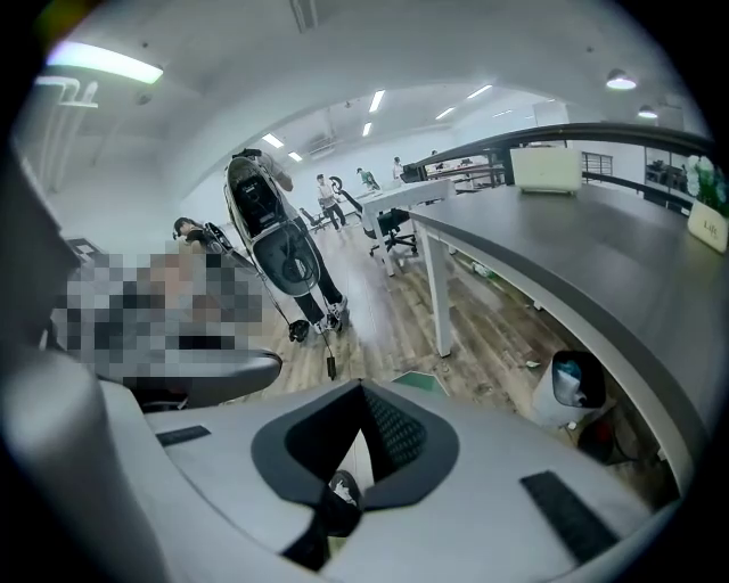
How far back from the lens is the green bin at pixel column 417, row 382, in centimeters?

Approx. 57.7 centimeters

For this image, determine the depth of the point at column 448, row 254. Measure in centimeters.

Approx. 160.3 centimeters

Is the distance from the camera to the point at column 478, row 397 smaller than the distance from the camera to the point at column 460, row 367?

Yes

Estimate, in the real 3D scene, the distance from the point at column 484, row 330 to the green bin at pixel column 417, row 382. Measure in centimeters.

Approx. 57.0 centimeters

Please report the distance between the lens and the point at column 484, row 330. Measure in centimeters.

Approx. 84.5 centimeters

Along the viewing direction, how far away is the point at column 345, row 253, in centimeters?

Approx. 266.0 centimeters

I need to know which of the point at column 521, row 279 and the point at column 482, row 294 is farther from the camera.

The point at column 482, row 294

